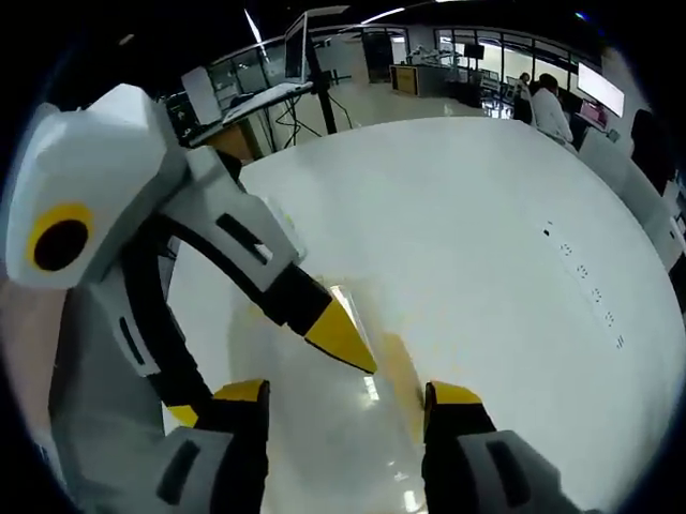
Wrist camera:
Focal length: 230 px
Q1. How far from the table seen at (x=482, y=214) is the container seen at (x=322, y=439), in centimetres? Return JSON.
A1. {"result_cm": 33.4}

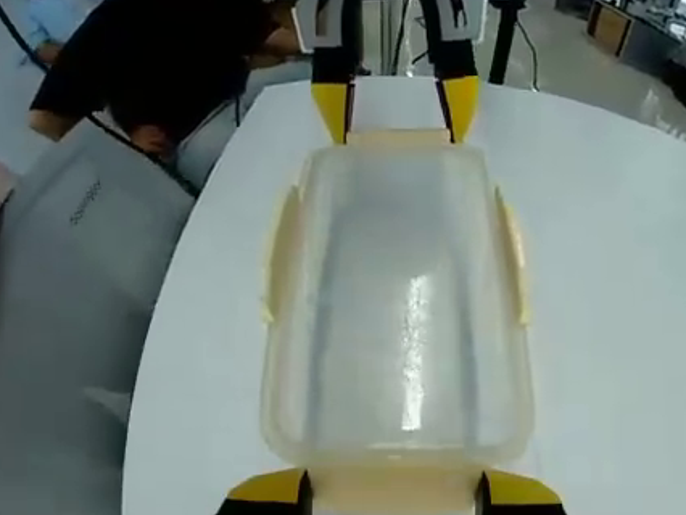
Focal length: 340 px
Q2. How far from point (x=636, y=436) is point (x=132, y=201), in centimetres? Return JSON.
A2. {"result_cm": 51.6}

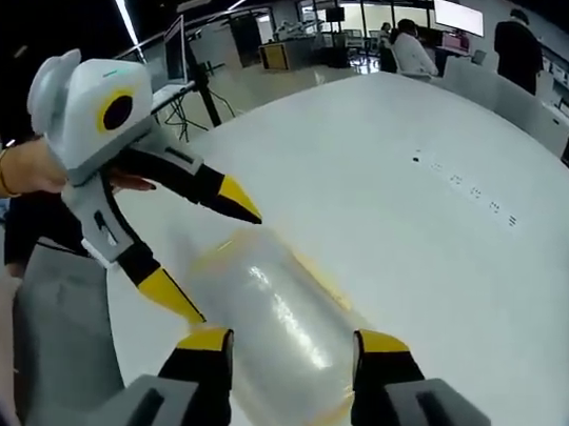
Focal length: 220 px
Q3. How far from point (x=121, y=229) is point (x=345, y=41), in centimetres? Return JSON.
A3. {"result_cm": 546.8}

